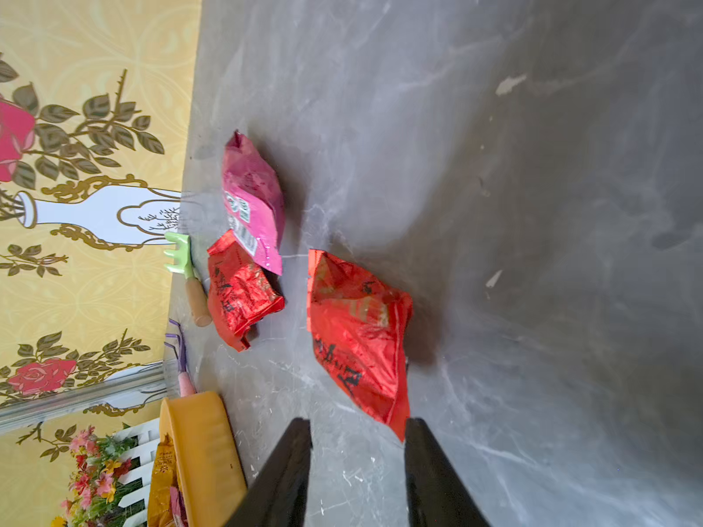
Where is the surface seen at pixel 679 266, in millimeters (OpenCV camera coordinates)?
(90, 1, 81)

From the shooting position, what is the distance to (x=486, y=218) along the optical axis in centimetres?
12.0

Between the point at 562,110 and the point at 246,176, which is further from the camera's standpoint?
the point at 246,176

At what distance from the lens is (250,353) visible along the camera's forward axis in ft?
1.052

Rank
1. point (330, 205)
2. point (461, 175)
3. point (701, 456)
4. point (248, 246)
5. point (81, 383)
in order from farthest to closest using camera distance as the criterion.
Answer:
1. point (81, 383)
2. point (248, 246)
3. point (330, 205)
4. point (461, 175)
5. point (701, 456)

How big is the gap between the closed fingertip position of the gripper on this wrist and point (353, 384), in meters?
0.040

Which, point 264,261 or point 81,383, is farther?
point 81,383

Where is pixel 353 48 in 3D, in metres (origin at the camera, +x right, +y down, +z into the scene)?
(0.001, -0.116, 0.172)

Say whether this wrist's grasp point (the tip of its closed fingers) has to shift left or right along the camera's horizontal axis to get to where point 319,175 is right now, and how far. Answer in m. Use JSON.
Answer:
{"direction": "left", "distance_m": 0.023}

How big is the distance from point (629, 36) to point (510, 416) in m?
0.124

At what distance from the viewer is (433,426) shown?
14.6 centimetres

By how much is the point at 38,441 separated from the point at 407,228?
39.92 inches

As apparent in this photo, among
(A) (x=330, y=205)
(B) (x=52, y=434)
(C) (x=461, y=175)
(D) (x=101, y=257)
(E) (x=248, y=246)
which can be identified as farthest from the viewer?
(B) (x=52, y=434)

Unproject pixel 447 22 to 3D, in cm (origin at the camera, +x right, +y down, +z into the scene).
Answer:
(4.1, -9.7, 12.8)

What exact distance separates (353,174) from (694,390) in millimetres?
158

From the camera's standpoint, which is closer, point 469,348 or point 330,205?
point 469,348

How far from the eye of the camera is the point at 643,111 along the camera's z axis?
8.5 centimetres

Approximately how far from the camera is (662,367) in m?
0.085

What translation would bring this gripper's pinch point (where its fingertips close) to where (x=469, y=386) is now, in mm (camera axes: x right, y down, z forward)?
(52, -1, 36)

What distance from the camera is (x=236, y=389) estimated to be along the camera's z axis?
36.8 centimetres

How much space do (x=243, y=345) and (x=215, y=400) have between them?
6.36 inches

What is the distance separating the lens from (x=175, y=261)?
0.519 meters

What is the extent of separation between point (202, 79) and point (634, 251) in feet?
1.563

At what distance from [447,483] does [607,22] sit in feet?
0.424

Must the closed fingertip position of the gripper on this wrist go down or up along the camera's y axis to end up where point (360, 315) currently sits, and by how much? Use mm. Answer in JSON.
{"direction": "up", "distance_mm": 30}

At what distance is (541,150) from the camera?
0.104m

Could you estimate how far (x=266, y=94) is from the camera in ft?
0.837
